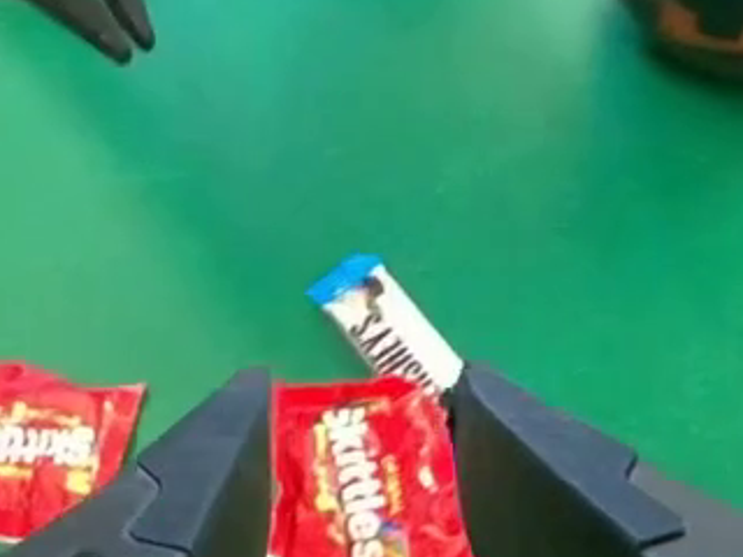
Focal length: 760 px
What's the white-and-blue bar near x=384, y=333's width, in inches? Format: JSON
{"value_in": 1.2}
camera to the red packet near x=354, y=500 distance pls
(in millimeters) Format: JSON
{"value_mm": 260}
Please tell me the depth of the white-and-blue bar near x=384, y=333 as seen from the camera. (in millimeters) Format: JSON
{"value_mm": 297}
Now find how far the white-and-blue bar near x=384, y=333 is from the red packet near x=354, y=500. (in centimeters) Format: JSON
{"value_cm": 6.7}
